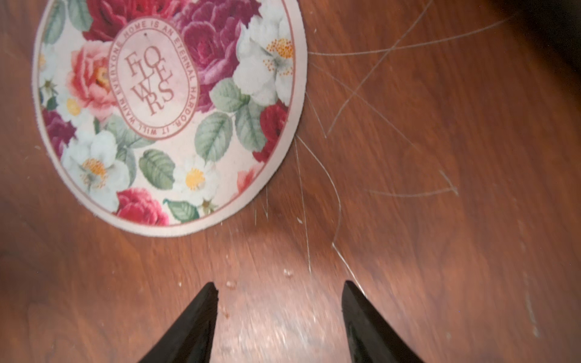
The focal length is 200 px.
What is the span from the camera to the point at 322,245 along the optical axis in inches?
4.54

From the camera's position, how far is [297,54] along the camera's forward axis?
11.1cm

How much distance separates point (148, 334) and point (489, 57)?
24.5 cm

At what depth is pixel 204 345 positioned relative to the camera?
0.247 feet

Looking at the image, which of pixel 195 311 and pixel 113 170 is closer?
pixel 195 311

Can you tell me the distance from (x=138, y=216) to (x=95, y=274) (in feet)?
0.176

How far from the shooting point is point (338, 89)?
0.109m

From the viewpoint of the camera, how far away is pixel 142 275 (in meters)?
0.134

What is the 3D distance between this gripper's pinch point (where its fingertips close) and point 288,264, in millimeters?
24

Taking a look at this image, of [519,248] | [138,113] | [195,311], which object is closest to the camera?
[195,311]

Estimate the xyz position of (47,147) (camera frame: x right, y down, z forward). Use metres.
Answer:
(-0.160, -0.020, 0.138)

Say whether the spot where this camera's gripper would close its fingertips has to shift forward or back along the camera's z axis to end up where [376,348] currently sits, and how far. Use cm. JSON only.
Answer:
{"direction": "back", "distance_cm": 3.7}

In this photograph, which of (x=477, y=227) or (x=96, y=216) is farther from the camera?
(x=96, y=216)

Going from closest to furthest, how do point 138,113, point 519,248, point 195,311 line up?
point 195,311
point 519,248
point 138,113

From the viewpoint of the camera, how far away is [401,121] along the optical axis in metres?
0.106

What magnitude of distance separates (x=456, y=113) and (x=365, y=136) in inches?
1.74

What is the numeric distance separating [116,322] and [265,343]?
0.344ft

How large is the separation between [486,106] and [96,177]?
227mm

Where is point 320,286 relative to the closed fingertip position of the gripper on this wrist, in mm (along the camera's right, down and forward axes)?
(21, 7, 22)

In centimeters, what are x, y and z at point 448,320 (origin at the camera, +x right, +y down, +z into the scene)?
(8.8, 7.0, 10.8)

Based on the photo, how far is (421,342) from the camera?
0.362ft

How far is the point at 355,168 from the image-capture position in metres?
0.110

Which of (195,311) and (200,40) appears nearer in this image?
(195,311)

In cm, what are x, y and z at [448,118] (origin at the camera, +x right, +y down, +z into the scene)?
(8.4, -2.9, 10.2)

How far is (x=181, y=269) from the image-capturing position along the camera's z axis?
0.130 m

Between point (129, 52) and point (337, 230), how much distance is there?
160 millimetres

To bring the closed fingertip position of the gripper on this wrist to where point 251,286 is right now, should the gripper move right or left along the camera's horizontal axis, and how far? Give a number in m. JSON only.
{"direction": "left", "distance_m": 0.019}
